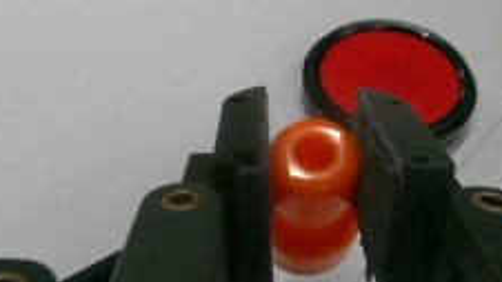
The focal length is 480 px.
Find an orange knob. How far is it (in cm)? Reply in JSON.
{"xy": [314, 149], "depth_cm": 10.5}
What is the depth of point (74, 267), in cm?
15.4
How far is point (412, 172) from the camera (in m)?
0.08
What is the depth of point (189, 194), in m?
0.08
